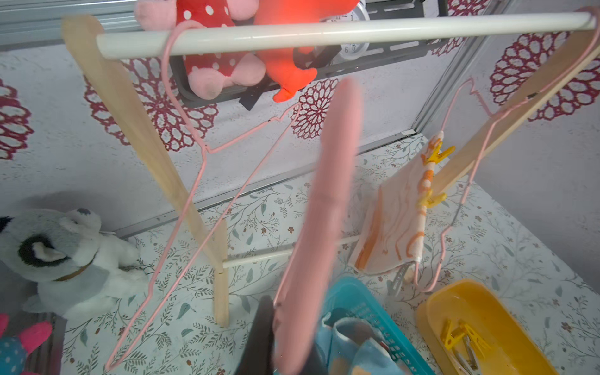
the surface at [191, 80] depth from viewpoint:
22 cm
the surface at [302, 347] depth value:
7 cm
nearest to cam (the surface at [334, 347]|the surface at [356, 38]):
The surface at [356, 38]
depth at the surface at [276, 186]:
61 cm
the surface at [120, 195] depth (from camera):
45 cm
